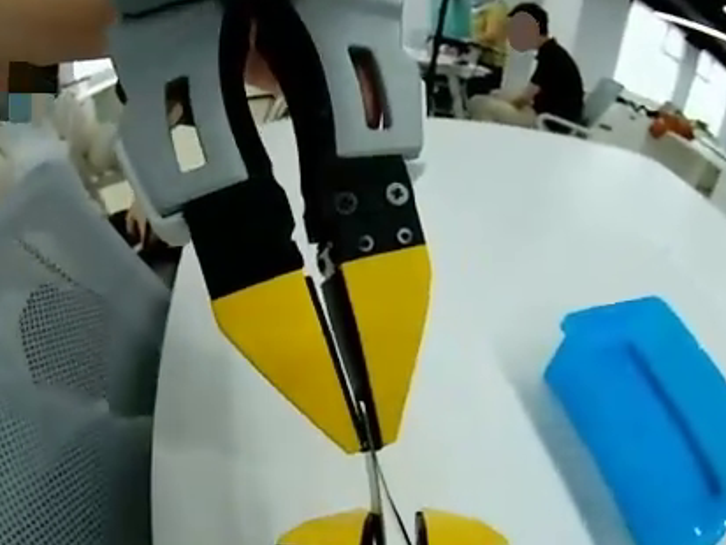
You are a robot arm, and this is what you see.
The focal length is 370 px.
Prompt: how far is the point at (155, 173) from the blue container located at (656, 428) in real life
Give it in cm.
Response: 30.8 cm

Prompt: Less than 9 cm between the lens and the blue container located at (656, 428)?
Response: No.

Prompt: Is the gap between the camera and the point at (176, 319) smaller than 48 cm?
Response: Yes.

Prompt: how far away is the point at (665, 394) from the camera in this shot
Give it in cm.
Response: Close to 20.4 cm.

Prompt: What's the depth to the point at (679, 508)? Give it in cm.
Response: 10.3 cm, roughly.

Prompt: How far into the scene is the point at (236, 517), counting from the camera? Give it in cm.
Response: Close to 15.0 cm.

